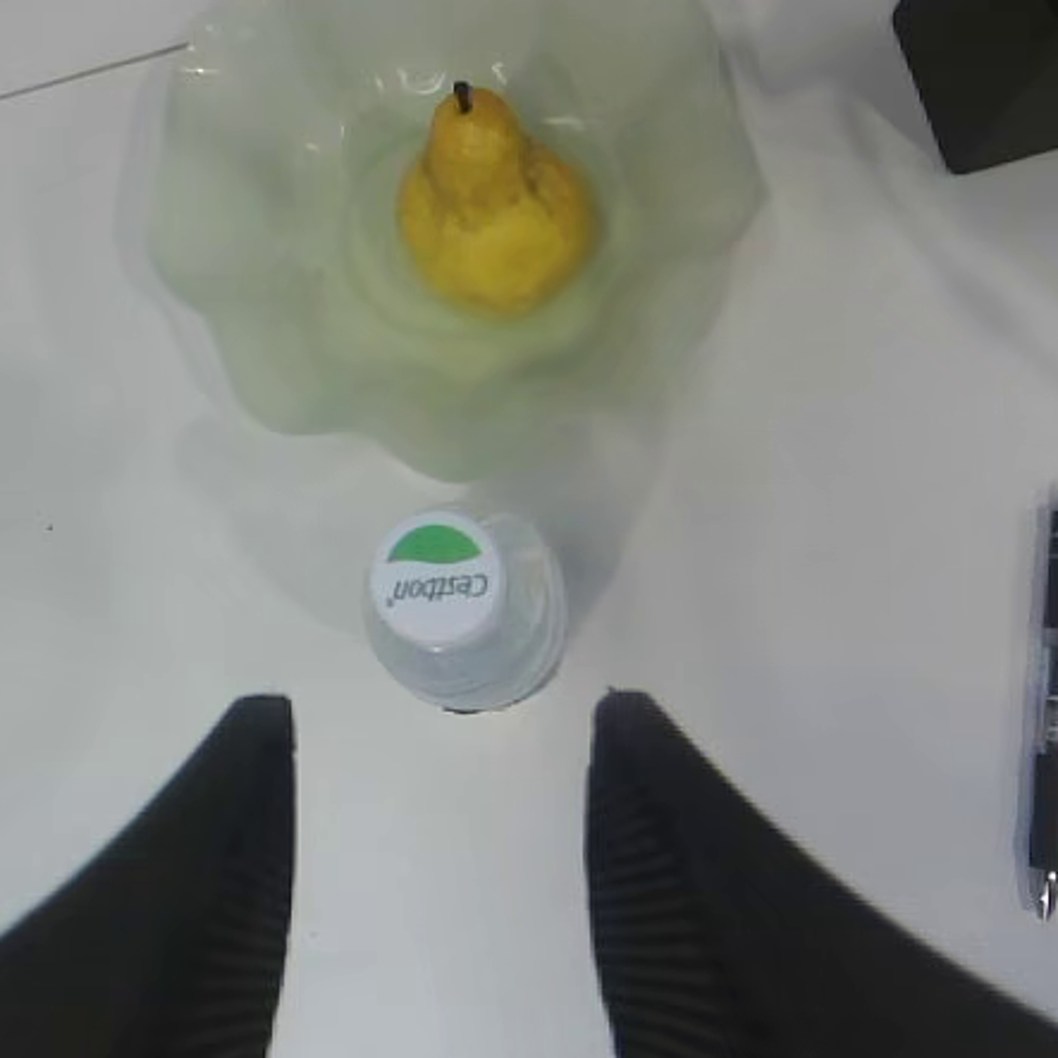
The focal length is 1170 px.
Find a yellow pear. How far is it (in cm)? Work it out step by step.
Location: (497, 216)
Opposite edges: (425, 150), (560, 285)
Size in the image = sqrt((560 - 425)^2 + (285 - 150)^2) = 191 px
True size: about 7.0 cm
Depth = focal length * true size / size in the image = 1170 * 7.0 / 191 = 42.9 cm
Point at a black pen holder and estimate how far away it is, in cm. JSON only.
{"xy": [1040, 41], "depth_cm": 36.9}
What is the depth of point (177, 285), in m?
0.42
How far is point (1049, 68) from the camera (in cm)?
37.7
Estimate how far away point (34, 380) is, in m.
0.48
